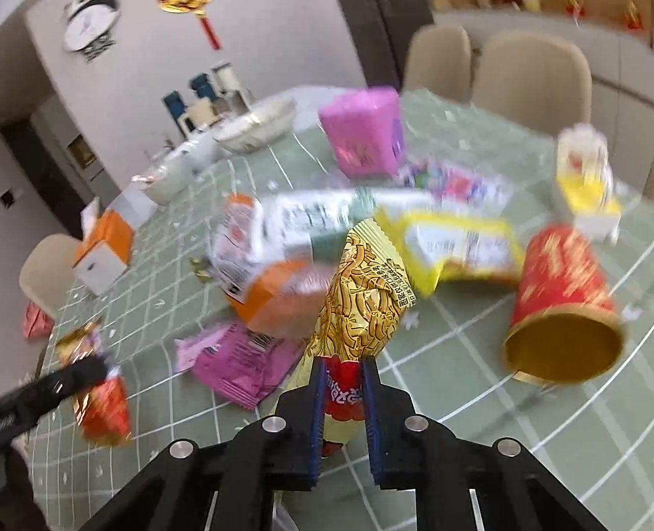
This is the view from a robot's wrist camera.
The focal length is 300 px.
1. Is the pink packet at (244, 364) more distant from the camera than 30 centimetres?
No
2. Is the surface at (534, 370) more distant from the camera than 22 centimetres?
No
3. Is the yellow packet at (459, 251) more distant from the camera than 40 centimetres?
No
4. Is the tipped red paper cup at (562, 305) more distant from the camera than 6 centimetres?
Yes
5. Is the surface at (464, 446) more distant from the camera than 4 centimetres?
Yes
